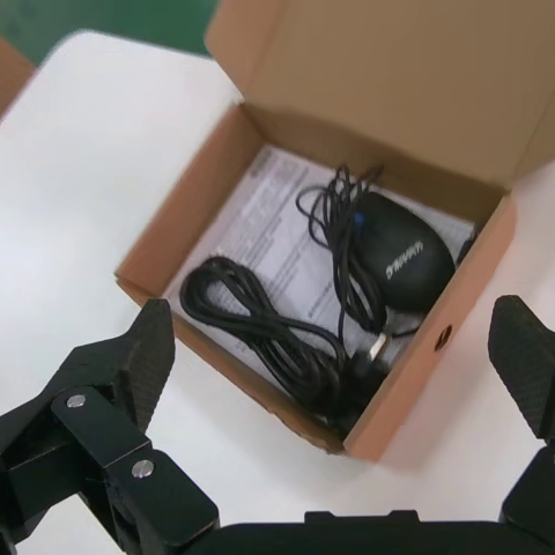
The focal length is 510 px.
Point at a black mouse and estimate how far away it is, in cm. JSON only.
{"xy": [400, 249], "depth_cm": 32.1}
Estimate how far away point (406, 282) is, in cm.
31.5
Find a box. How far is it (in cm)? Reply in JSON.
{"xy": [452, 91], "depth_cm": 31.5}
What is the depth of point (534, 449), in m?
0.286
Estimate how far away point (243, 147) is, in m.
0.433
